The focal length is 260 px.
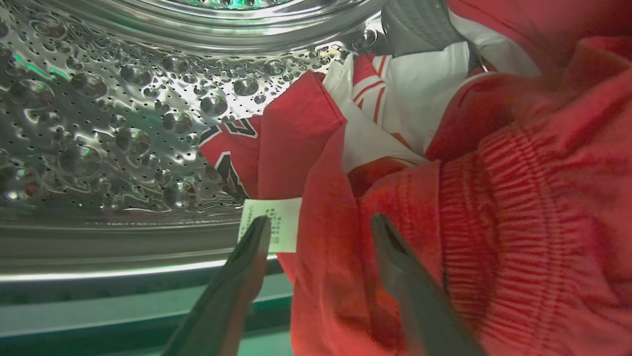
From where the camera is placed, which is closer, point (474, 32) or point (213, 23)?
point (474, 32)

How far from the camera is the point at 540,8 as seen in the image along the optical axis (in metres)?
0.145

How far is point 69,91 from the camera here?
20.5cm

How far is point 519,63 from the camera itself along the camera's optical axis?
0.163 metres

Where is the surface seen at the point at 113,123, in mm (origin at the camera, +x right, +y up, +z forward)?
(-171, 46, 214)

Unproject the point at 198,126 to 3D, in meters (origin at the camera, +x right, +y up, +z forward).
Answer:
(-0.108, 0.047, 0.238)

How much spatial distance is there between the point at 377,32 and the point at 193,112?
188mm

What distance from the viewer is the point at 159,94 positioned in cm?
23.5

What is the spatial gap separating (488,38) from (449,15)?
0.043 meters

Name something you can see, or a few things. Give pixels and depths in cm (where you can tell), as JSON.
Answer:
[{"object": "steel drum", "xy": [113, 123], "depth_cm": 21.4}, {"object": "white care tag", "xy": [276, 222]}, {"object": "red clothes", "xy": [505, 175]}]

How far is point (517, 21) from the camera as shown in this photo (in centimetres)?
16.0

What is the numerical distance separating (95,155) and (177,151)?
5.9 cm

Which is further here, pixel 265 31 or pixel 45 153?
pixel 265 31

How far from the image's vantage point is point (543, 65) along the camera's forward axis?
0.152 m

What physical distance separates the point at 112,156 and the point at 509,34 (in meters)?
0.304

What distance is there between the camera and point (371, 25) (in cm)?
24.8

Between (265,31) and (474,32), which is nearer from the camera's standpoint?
(474,32)

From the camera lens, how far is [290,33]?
0.857ft
